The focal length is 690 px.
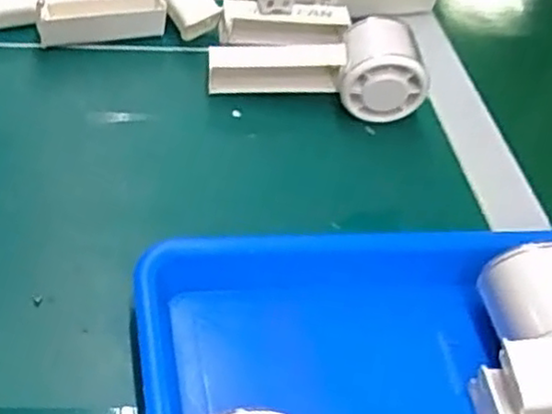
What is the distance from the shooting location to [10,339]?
0.367 meters

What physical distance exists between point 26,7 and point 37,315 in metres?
0.274

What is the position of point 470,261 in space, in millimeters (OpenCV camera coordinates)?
(109, 31, 451)

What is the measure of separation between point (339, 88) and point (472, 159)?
10.5 cm

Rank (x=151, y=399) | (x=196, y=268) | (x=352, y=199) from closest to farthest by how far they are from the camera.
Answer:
(x=151, y=399) → (x=196, y=268) → (x=352, y=199)

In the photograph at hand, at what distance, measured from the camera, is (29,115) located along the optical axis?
0.493 metres

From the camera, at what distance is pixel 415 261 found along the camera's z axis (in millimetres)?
447

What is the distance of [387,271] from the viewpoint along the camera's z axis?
17.60 inches

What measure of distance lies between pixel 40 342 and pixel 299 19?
34.4 centimetres

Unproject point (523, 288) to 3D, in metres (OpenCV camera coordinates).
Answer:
(0.129, 0.043, 0.424)

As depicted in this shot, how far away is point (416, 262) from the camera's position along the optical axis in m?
0.447

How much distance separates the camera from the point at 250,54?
0.524 metres

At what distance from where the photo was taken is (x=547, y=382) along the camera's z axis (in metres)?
0.360

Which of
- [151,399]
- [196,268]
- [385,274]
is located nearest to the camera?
[151,399]

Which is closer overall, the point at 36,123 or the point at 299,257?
the point at 299,257

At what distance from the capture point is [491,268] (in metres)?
0.424

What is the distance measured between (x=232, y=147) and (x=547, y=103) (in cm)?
89.4

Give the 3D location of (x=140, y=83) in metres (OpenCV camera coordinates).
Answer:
(-0.107, -0.098, 0.535)

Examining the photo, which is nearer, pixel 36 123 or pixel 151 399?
pixel 151 399

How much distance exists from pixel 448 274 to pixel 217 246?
5.55 inches

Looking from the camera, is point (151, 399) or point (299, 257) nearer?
point (151, 399)

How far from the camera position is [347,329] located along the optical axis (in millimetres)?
453

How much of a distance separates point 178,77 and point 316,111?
0.110 meters
